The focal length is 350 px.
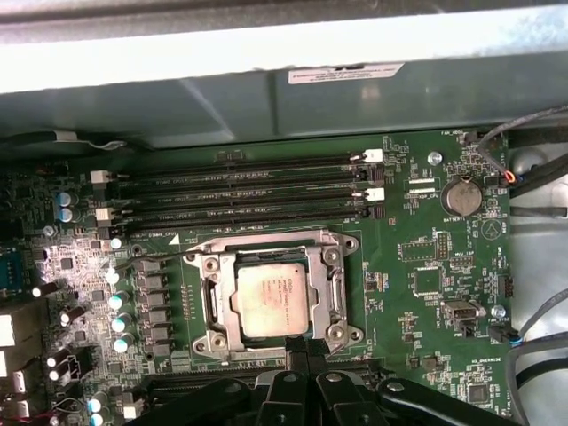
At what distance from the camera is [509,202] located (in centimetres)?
22.0

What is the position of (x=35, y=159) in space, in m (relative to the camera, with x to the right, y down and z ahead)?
(-0.144, -0.034, 0.200)

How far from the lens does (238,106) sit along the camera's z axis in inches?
4.75

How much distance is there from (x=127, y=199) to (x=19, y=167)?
0.067 metres

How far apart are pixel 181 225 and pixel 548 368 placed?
244 millimetres

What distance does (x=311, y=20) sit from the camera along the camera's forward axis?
2.12 inches

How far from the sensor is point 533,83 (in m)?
0.123

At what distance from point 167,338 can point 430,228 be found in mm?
169

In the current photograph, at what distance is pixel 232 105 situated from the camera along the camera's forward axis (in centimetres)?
11.9

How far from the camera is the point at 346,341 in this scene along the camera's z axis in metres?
0.208

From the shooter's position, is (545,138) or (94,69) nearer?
(94,69)

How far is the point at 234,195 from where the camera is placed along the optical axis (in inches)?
7.99

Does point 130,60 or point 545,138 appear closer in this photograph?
point 130,60

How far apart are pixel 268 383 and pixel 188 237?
0.118 m

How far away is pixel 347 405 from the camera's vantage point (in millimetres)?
94

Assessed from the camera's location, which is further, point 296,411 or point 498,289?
point 498,289

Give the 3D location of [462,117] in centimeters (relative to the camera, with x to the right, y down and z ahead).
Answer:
(8.9, -5.0, 17.3)

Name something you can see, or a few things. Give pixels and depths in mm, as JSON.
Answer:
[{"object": "motherboard", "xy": [417, 302], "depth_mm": 211}, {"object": "cpu socket", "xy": [330, 257], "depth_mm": 202}, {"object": "coin cell battery", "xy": [460, 197], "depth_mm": 199}]
